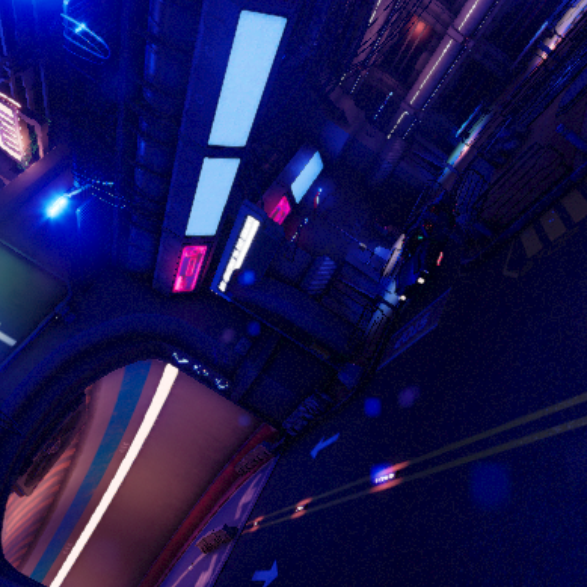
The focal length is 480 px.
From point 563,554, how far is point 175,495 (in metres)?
39.2

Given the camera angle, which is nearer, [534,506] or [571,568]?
[571,568]

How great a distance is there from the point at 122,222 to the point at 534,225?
1703cm

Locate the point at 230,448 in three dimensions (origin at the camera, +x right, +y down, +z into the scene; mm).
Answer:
(-4686, 11625, 34571)

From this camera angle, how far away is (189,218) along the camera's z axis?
1986cm

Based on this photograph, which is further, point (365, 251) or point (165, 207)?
point (365, 251)

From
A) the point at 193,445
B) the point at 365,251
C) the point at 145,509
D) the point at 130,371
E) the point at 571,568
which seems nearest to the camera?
the point at 571,568

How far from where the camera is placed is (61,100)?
3271cm

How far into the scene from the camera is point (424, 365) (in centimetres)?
1455

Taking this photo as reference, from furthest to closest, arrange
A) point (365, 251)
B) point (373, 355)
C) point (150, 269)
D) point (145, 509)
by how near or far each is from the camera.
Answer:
point (145, 509), point (365, 251), point (150, 269), point (373, 355)

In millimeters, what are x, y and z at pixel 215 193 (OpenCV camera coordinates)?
(-2971, -3637, 19242)

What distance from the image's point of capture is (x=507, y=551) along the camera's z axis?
662cm

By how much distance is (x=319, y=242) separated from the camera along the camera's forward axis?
32004mm

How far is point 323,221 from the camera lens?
109 feet

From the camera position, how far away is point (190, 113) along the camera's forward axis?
16.3 m

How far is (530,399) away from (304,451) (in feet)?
48.9

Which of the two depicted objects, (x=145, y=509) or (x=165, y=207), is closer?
(x=165, y=207)

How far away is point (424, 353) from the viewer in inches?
600

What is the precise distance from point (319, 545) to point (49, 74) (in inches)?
1202

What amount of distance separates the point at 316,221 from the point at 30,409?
790 inches

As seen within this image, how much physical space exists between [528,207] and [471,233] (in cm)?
228

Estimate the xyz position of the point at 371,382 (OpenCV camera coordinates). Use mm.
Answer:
(3109, 3594, 18684)

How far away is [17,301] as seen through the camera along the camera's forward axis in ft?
71.2
